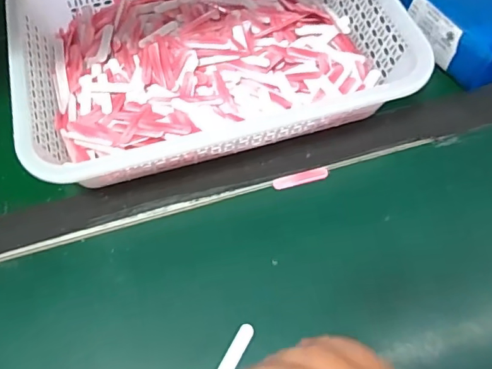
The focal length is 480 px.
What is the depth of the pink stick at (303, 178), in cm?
43.9
